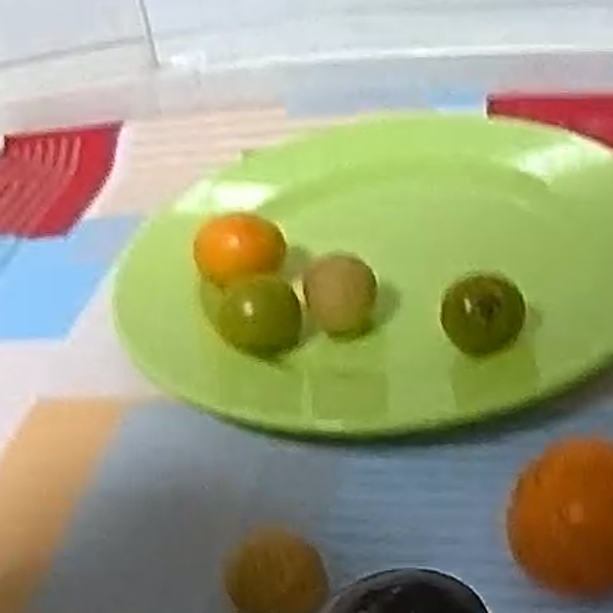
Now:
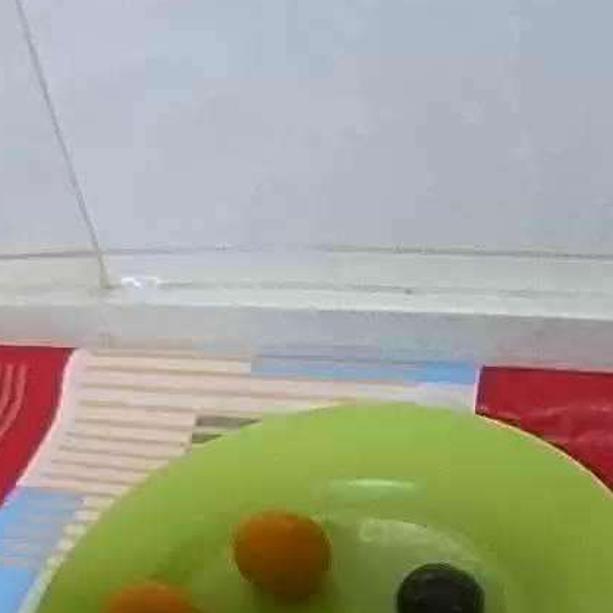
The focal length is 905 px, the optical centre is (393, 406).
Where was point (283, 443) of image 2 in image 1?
[330, 147]
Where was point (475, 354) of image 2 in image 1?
[480, 86]
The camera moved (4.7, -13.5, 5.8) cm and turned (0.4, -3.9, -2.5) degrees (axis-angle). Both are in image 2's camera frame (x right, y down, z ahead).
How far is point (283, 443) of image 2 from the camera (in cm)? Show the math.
In image 1: (330, 147)
Lens distortion: too large to triangulate
Estimated depth ≈ 35.8 cm
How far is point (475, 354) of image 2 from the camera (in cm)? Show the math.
In image 1: (480, 86)
Lens distortion: too large to triangulate
Estimated depth ≈ 38.1 cm
